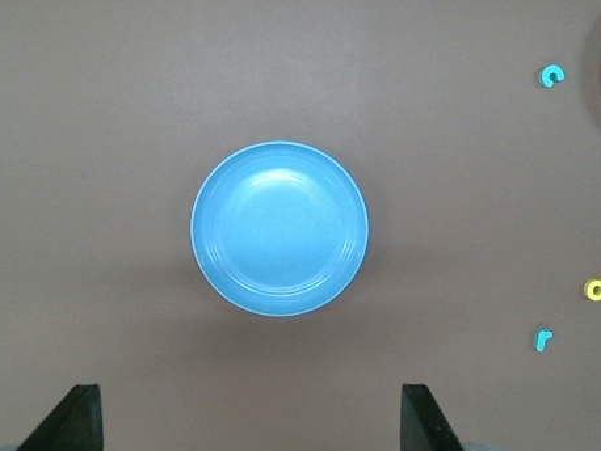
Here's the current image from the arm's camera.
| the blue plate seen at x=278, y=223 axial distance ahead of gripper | 0.423 meters |
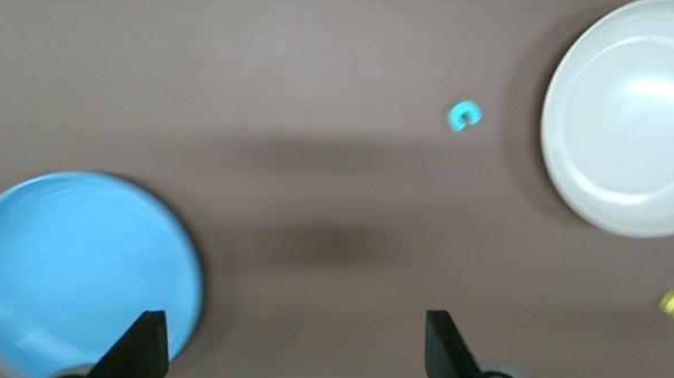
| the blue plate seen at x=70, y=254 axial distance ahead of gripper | 0.220 meters |
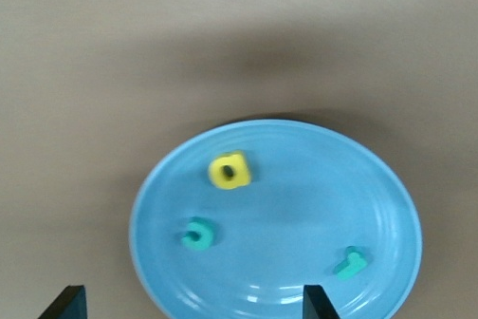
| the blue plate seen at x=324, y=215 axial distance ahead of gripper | 0.096 meters |
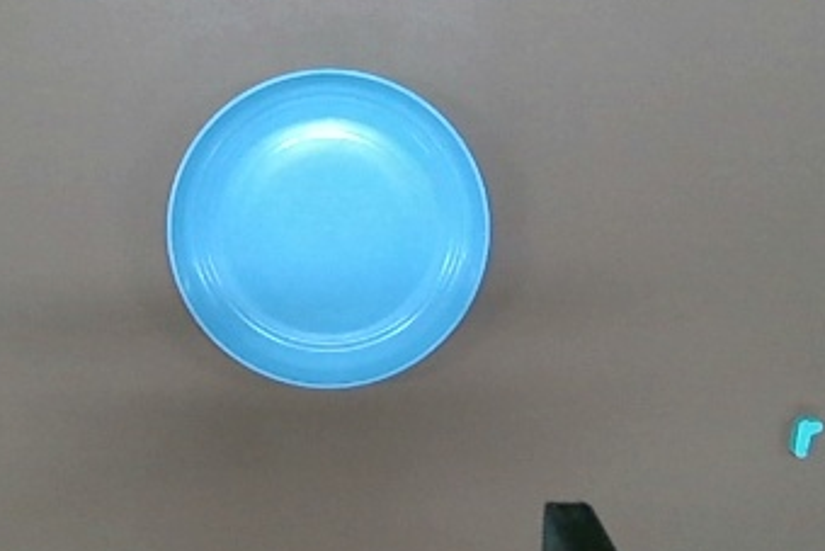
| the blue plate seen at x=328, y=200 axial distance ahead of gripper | 0.433 meters |
